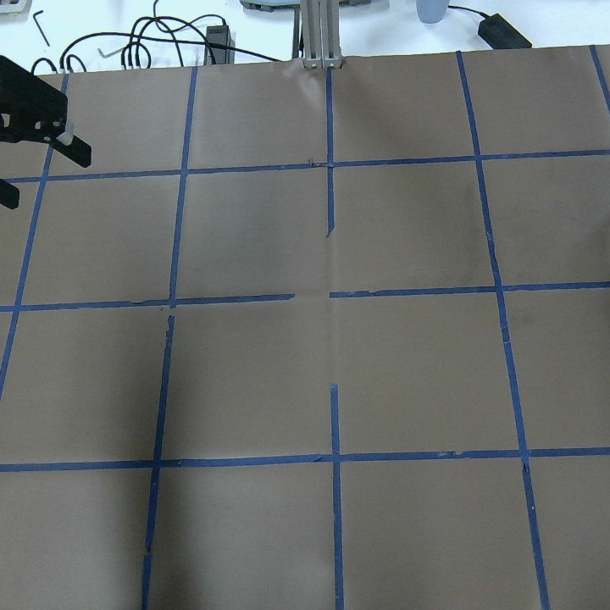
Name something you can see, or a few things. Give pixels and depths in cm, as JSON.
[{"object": "blue cup on desk", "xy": [429, 11], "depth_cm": 117.9}, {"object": "aluminium frame post", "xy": [321, 19], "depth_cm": 97.1}, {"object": "black power adapter", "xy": [494, 29], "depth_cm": 116.3}]
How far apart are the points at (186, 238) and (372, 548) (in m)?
0.534
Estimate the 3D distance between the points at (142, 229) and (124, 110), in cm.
25.6
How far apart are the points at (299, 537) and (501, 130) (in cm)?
71.7
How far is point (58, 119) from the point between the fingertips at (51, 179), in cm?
8.9
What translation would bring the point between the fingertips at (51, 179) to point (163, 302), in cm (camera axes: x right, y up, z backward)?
0.1, -10.8, -37.1
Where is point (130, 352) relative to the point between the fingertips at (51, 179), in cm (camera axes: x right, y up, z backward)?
-3.9, -18.1, -34.1
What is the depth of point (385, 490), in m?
0.767
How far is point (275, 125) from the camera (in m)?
1.027
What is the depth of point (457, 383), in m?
0.819
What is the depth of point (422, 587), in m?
0.715
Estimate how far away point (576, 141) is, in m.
0.973
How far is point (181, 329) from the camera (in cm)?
87.3
